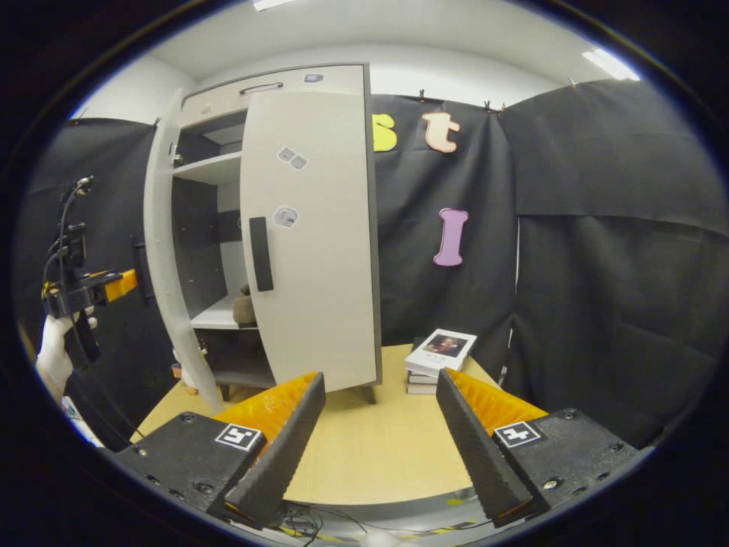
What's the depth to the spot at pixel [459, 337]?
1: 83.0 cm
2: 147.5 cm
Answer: 1: 83.0 cm
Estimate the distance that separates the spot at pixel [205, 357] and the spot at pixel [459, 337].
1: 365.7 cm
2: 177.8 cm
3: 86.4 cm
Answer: 3: 86.4 cm
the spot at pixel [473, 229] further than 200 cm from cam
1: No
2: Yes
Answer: 1: No
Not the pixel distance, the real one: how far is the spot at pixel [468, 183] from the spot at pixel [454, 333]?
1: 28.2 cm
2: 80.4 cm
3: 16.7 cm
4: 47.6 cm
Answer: 2: 80.4 cm
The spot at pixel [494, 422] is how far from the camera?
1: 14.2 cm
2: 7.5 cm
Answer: 2: 7.5 cm
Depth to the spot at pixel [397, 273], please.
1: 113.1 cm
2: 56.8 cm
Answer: 1: 113.1 cm
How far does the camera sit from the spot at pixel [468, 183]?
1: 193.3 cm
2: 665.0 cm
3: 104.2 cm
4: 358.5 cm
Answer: 3: 104.2 cm
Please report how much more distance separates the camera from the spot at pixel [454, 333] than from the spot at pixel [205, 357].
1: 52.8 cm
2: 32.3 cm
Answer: 2: 32.3 cm
